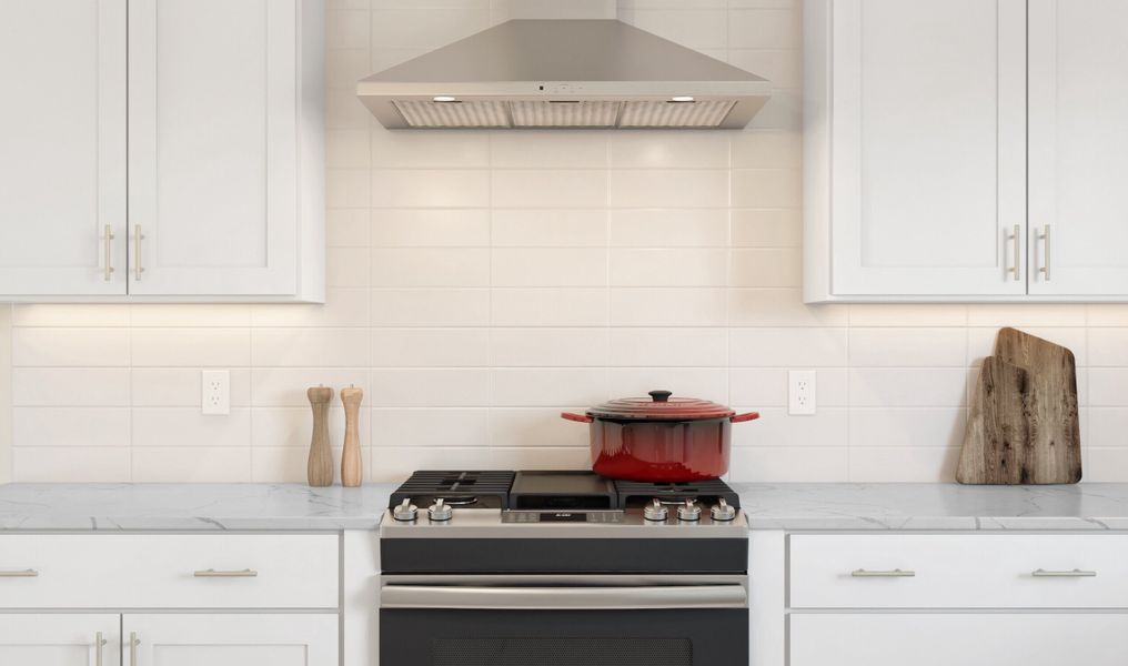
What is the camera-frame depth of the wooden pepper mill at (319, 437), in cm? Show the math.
Edges: (320, 386), (320, 487)
Physical span across the line of sight ~ 27.2 cm
Apparent span = 487 - 386 = 101 px
Focal length ~ 870 px
Depth = focal length * physical span / apparent span = 870 * 27.2 / 101 = 234.3 cm
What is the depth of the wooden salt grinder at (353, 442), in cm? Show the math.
Edges: (351, 386), (351, 487)
Physical span across the line of sight ~ 27.4 cm
Apparent span = 487 - 386 = 101 px
Depth = focal length * physical span / apparent span = 870 * 27.4 / 101 = 236.0 cm
